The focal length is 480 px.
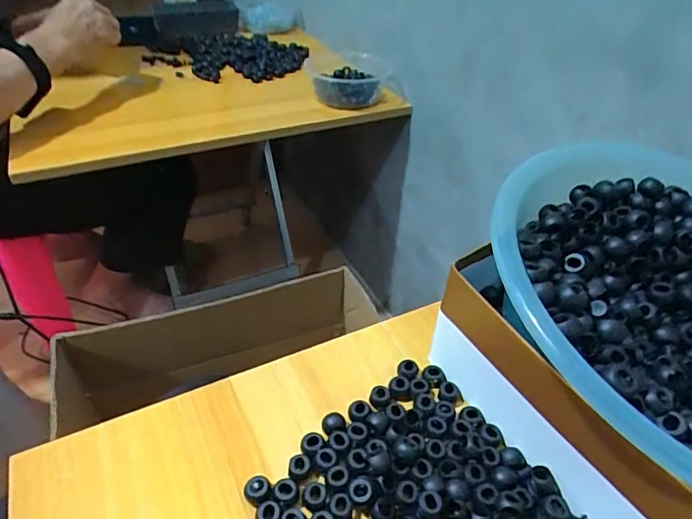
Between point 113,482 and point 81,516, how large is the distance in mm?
25

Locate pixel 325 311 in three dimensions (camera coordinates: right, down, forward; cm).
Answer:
(-3.6, 9.0, 84.3)

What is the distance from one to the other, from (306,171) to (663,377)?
3.293 feet

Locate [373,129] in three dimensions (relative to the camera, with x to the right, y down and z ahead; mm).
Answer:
(55, -260, 968)

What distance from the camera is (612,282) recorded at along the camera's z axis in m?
0.34

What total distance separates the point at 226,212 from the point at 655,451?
121.9 cm

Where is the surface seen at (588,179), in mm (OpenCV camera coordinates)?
(196, -65, 391)

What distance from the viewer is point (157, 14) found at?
3.372ft

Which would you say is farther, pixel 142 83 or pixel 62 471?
pixel 142 83

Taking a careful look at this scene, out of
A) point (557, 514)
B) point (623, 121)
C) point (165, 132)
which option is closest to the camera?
point (557, 514)

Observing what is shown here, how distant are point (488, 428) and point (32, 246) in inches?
32.23

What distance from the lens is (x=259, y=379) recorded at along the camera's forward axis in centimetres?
40.0

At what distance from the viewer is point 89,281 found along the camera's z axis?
0.99 meters

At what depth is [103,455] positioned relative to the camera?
0.34 meters

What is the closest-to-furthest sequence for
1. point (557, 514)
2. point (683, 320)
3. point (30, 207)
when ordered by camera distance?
point (557, 514) < point (683, 320) < point (30, 207)

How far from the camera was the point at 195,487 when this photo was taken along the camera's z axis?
0.33 metres

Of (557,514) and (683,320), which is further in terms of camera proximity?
(683,320)

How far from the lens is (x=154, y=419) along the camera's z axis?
1.184 ft

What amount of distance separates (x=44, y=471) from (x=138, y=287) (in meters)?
0.74

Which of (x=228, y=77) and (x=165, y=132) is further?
(x=228, y=77)

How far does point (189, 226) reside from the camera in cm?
132.7

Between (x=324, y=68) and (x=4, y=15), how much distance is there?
57.6 centimetres

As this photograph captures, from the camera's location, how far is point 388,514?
306 millimetres
